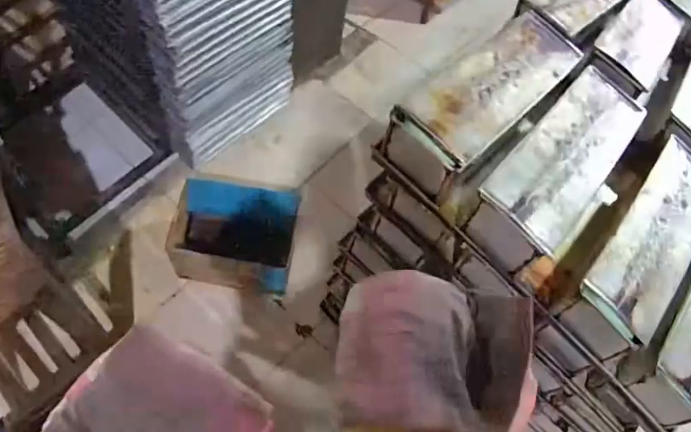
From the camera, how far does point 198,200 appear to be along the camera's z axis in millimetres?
1569

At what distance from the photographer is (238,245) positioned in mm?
1519

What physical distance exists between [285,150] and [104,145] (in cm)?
70.9

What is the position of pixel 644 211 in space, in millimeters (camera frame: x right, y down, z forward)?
(484, -8, 746)

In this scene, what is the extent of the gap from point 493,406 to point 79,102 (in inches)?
84.19

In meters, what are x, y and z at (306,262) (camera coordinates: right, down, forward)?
(-0.122, 0.147, 1.651)

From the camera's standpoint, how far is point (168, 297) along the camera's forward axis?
5.042ft

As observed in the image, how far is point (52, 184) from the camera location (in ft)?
5.745

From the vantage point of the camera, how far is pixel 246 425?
1.199 feet

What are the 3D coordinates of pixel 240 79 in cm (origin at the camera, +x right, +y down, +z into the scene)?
(-31.3, -41.6, 153.7)

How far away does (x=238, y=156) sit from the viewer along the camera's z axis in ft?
6.257

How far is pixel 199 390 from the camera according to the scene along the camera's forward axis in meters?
0.358

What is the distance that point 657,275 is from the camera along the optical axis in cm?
68.3

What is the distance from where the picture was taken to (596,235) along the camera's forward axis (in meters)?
0.881
